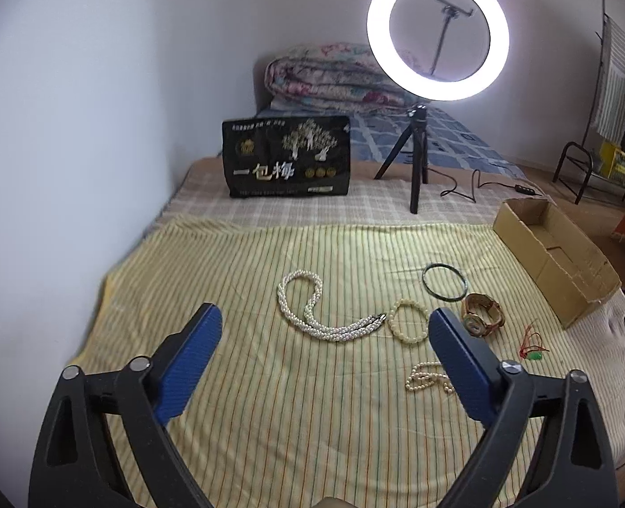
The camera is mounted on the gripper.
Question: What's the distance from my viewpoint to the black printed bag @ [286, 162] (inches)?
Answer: Around 18.8in.

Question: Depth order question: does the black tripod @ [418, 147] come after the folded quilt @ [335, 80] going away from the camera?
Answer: No.

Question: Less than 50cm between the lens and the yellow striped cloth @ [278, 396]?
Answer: Yes.

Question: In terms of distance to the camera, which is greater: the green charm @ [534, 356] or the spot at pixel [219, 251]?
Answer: The spot at pixel [219, 251].

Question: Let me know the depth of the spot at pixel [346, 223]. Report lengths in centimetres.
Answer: Around 44.9cm.

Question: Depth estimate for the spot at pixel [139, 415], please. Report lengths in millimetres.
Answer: Around 50mm.

